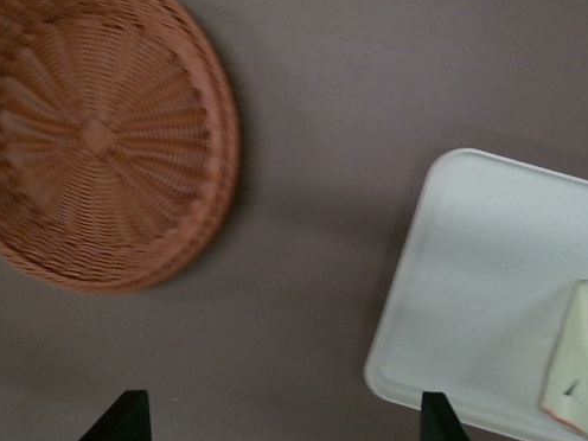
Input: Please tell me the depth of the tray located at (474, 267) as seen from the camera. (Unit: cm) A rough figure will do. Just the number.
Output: 42
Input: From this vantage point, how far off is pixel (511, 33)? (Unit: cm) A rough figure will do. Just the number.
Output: 38
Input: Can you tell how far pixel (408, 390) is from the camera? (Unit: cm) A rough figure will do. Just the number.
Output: 46
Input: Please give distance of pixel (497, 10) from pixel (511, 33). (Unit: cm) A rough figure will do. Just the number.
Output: 2
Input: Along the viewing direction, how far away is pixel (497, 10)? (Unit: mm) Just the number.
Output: 376
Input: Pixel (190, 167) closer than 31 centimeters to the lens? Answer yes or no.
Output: no
